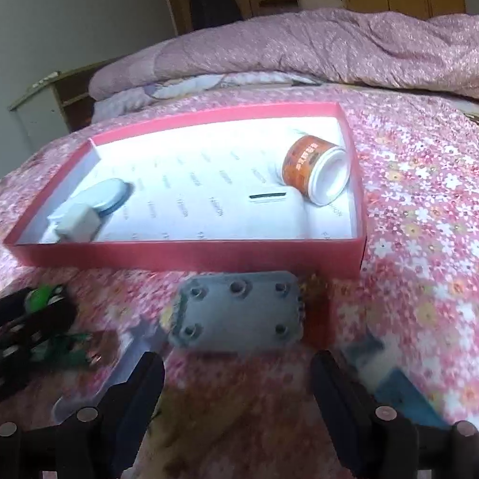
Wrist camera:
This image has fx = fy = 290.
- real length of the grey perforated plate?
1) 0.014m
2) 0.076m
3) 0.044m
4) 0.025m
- 2)
